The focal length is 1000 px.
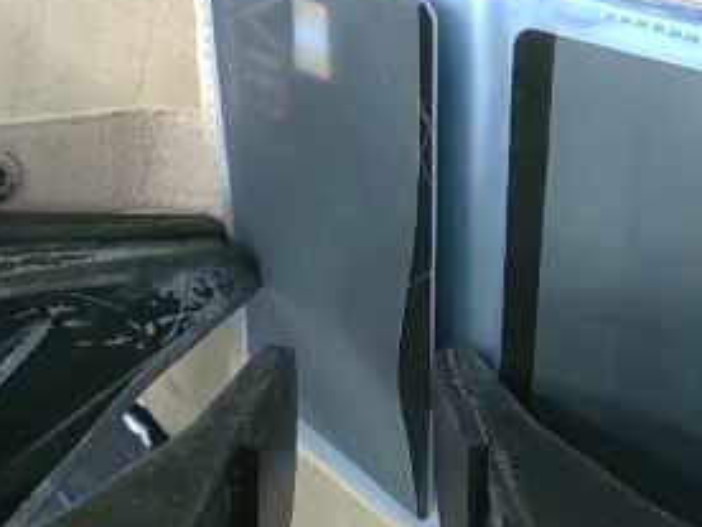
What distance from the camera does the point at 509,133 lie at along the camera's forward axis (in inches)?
5.00

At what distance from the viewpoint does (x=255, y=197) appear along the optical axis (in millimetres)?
175

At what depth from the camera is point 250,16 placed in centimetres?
16.0

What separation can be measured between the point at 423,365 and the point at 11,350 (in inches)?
2.78

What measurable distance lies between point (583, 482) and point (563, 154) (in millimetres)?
44

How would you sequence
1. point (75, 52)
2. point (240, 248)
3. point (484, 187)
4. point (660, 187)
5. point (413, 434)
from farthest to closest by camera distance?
point (75, 52) > point (240, 248) > point (413, 434) > point (484, 187) > point (660, 187)

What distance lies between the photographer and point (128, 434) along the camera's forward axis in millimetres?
271

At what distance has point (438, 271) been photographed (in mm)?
145

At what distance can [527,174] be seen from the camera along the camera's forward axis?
126mm

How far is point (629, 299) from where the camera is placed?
0.12m

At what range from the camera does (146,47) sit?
0.676 feet

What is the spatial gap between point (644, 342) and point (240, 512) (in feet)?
0.18

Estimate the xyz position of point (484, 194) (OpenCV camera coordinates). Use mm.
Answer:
(18, -9, 133)

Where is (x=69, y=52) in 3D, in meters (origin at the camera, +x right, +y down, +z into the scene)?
(-0.067, -0.050, 0.238)

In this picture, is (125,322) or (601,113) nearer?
(601,113)

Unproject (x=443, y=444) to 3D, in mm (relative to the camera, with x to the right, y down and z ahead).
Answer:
(13, 25, 138)

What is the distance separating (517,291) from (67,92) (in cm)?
15.1

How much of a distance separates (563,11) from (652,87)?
0.59 inches

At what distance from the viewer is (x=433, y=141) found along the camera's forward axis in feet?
0.44

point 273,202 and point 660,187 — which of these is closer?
point 660,187

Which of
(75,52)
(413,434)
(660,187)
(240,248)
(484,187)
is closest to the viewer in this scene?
(660,187)
